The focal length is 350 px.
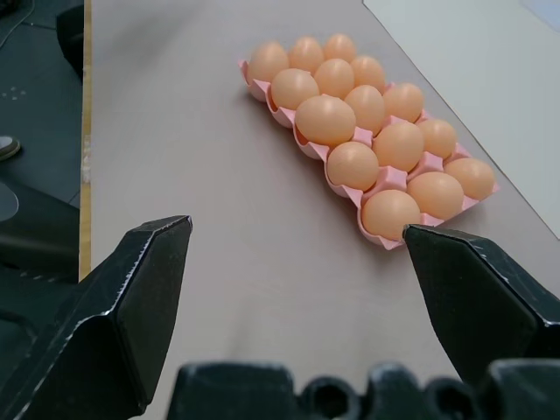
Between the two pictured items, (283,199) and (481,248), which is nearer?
(481,248)

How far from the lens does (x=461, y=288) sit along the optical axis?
0.075 meters

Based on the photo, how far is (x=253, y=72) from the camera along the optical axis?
323mm

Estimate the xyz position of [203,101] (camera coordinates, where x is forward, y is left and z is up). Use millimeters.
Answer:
(329, 69, 102)

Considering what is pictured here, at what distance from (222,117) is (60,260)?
0.883 ft

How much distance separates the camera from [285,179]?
0.286m

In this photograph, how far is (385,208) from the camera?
238 mm

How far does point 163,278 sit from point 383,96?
305mm

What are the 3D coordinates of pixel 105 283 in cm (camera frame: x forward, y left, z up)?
(6.1, 3.0, -1.3)

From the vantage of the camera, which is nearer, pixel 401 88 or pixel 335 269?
pixel 335 269

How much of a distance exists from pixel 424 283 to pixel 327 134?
190mm

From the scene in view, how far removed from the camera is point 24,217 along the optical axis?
38.1 cm

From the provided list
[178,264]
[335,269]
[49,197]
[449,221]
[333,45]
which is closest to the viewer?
[178,264]

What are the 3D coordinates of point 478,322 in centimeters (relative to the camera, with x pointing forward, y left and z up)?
(7.0, -4.1, -2.3)

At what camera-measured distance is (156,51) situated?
369 mm

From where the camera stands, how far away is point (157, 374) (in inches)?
2.82

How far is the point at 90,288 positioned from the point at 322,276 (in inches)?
7.50

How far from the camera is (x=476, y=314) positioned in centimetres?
7.1

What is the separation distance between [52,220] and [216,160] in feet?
0.811

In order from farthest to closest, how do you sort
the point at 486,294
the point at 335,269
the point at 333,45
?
the point at 333,45, the point at 335,269, the point at 486,294

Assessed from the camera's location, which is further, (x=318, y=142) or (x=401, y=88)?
(x=401, y=88)

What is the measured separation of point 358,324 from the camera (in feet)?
0.718

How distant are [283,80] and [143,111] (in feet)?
0.420
